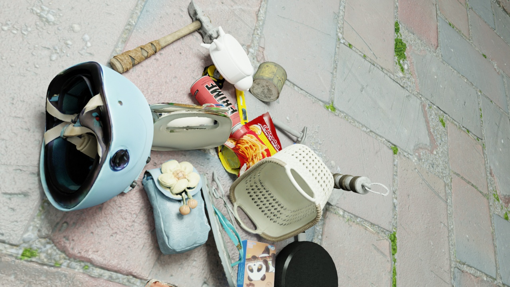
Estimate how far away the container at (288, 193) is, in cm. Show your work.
Opposite edges: (239, 224), (326, 166)
True size across the view ≈ 24.5 cm
Size in the image = √((326 − 239)² + (224 − 166)²) = 105 px
Focal length ≈ 370 px
Depth = focal length × true size / size in the image = 370 × 24.5 / 105 = 86.3 cm
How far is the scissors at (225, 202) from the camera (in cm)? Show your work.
Opposite edges: (212, 175), (236, 230)
True size across the view ≈ 14.0 cm
Size in the image = √((236 − 212)² + (230 − 175)²) = 60 px
Depth = focal length × true size / size in the image = 370 × 14.0 / 60 = 86.3 cm
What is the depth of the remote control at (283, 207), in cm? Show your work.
Opposite edges: (267, 201), (300, 208)
True size across the view ≈ 9.3 cm
Size in the image = √((300 − 267)² + (208 − 201)²) = 34 px
Depth = focal length × true size / size in the image = 370 × 9.3 / 34 = 101.2 cm
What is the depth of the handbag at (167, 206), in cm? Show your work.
Opposite edges: (160, 168), (176, 253)
True size across the view ≈ 18.4 cm
Size in the image = √((176 − 160)² + (253 − 168)²) = 86 px
Depth = focal length × true size / size in the image = 370 × 18.4 / 86 = 79.2 cm
